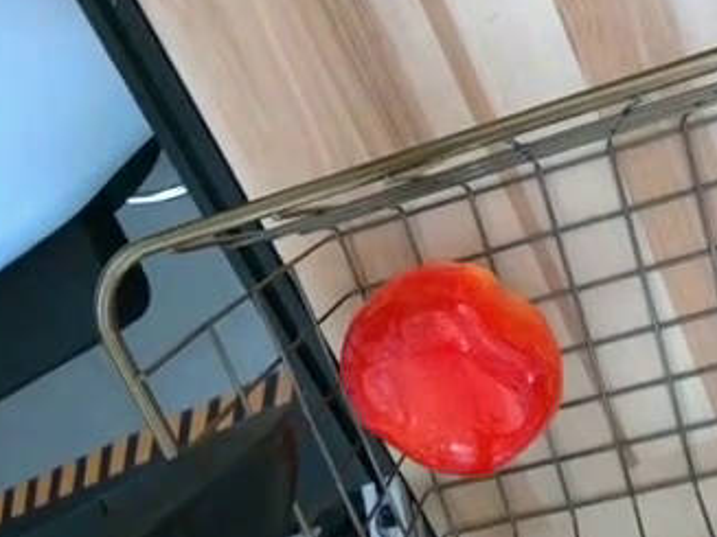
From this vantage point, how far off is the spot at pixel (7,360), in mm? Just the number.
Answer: 522
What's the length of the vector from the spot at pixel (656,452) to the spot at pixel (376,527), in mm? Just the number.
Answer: 130
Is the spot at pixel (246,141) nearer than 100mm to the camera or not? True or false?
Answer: False.
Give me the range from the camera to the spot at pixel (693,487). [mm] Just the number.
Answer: 290
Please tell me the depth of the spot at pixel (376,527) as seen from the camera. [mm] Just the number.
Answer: 319
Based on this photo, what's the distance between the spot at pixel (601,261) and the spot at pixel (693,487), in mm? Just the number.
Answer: 112
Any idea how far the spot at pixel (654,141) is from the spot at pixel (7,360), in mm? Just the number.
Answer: 449
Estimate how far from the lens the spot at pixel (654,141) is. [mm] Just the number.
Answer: 258
